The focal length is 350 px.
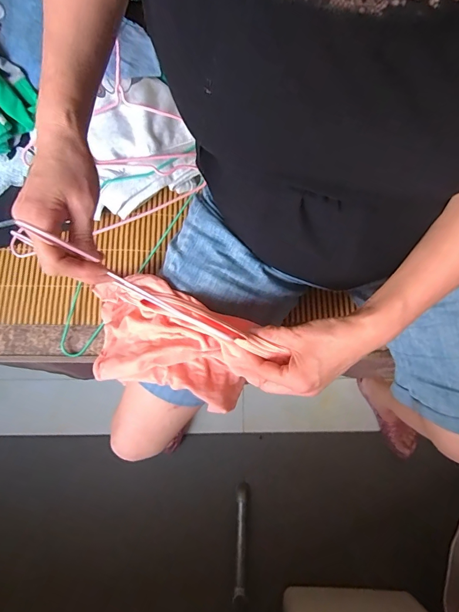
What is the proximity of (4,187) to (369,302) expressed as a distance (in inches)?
20.14

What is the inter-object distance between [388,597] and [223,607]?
38.0cm

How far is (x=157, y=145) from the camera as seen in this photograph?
509 millimetres

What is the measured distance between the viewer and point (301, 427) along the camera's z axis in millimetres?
964

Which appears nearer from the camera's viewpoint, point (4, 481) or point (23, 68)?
point (23, 68)

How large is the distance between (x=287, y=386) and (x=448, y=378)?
0.884 feet

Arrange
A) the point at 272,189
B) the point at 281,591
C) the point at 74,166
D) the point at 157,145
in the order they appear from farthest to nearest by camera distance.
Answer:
the point at 281,591
the point at 157,145
the point at 272,189
the point at 74,166

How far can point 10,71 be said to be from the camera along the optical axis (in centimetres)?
44.8

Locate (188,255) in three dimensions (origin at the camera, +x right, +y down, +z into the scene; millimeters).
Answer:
(-53, -64, 450)

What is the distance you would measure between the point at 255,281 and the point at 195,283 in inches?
2.92

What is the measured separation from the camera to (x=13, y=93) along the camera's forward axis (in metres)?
0.451

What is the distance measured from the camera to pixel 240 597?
83.7 centimetres

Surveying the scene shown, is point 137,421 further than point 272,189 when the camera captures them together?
Yes

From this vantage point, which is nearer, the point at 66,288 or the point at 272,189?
the point at 272,189

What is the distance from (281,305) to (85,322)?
0.284m

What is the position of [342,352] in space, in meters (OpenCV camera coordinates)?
(0.102, 0.042, 0.316)

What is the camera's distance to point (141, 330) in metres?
0.454

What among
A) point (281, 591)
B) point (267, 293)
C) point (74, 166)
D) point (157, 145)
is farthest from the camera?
point (281, 591)

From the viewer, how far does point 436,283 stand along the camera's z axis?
0.292 meters

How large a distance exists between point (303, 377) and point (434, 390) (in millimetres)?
274

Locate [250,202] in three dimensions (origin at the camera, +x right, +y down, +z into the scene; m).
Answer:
(0.021, -0.102, 0.347)

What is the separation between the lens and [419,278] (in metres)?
0.299

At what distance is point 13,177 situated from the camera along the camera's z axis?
1.635 ft
